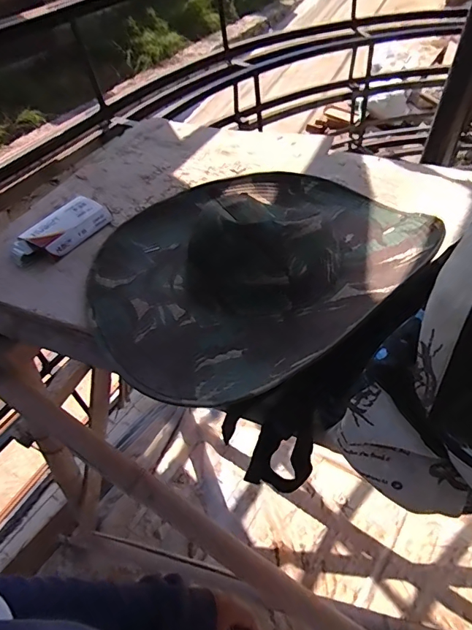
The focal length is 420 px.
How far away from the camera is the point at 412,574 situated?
1.253 m

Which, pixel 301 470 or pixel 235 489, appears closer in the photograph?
pixel 301 470

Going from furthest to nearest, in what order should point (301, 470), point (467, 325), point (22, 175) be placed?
point (22, 175)
point (301, 470)
point (467, 325)

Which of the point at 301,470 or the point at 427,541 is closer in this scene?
the point at 301,470

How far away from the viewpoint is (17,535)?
4.606 feet

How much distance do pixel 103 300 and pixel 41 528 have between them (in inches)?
48.74

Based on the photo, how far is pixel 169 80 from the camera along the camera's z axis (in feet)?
5.134

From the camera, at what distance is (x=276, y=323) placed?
490 millimetres

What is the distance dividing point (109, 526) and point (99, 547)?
0.109 metres

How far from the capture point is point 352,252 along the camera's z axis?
0.574m

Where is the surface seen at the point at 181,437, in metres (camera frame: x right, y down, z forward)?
(-0.203, 0.458, 1.576)

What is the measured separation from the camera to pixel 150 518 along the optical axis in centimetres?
138.6

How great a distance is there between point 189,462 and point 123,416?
1.078 feet

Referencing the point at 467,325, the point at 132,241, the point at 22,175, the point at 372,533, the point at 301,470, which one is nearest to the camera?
the point at 467,325

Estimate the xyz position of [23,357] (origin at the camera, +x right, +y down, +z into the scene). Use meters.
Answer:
(-0.330, 0.065, 0.654)

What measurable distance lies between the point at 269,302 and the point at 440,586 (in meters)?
1.222

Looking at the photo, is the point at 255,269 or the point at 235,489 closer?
the point at 255,269

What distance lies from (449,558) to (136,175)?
1.391 metres

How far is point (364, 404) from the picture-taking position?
1.119 feet

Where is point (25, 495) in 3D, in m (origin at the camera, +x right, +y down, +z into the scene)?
(-0.720, 0.618, 1.445)

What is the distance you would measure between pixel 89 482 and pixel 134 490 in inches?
23.14

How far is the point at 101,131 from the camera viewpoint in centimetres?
139.1

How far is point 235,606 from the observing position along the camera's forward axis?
545 millimetres
